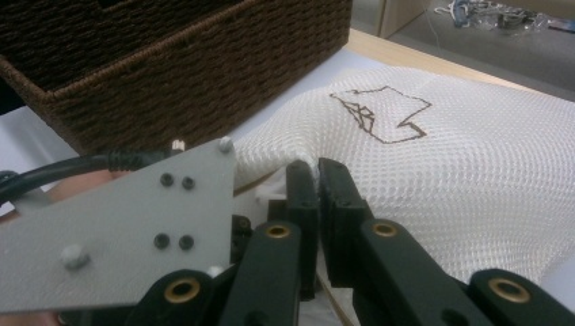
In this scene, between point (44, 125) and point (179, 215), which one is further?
point (44, 125)

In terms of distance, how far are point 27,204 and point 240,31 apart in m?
0.23

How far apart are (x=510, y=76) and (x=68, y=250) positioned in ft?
6.39

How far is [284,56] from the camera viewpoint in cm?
34.8

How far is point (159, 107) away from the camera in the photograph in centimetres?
25.6

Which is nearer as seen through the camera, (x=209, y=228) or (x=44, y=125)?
(x=209, y=228)

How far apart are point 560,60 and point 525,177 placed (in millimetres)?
2069

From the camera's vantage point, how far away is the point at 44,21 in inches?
14.14

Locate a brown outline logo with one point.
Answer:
(380, 112)

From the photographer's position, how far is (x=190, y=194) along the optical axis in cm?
11.2

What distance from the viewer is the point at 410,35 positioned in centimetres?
180.8

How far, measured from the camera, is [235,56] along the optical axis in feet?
0.95

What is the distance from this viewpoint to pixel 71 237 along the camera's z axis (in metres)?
0.10

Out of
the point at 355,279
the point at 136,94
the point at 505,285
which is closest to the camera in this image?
the point at 505,285

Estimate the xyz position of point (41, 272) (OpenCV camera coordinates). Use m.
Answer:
(-0.076, 0.034, 0.091)

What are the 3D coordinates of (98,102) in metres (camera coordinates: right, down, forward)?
(-0.138, -0.044, 0.215)

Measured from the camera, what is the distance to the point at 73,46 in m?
0.39

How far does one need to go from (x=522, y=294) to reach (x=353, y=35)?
47.2cm

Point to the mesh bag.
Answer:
[476, 151]
